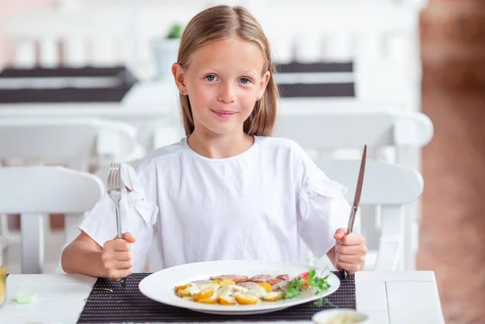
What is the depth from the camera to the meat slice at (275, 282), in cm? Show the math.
Opposite edges: (265, 282), (285, 280)
Physical size across the line of sight ≈ 2.9 cm
Apparent size = sqrt((285 - 265)^2 + (282 - 280)^2) = 20 px
Focal length ≈ 1320 px
Distance = focal length * physical size / apparent size = 1320 * 2.9 / 20 = 191.4 cm
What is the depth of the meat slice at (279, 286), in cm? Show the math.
Opposite edges: (272, 289), (289, 281)
Physical size across the line of sight ≈ 2.5 cm
Apparent size = sqrt((289 - 272)^2 + (289 - 281)^2) = 19 px
Distance = focal length * physical size / apparent size = 1320 * 2.5 / 19 = 173.7 cm
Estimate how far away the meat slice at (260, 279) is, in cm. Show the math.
Opposite edges: (249, 279), (272, 277)
Physical size across the line of sight ≈ 3.3 cm
Apparent size = sqrt((272 - 249)^2 + (279 - 277)^2) = 23 px
Distance = focal length * physical size / apparent size = 1320 * 3.3 / 23 = 189.4 cm
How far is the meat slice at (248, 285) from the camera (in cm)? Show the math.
Opposite edges: (238, 285), (255, 282)
Physical size across the line of sight ≈ 2.4 cm
Apparent size = sqrt((255 - 238)^2 + (285 - 282)^2) = 17 px
Distance = focal length * physical size / apparent size = 1320 * 2.4 / 17 = 186.4 cm
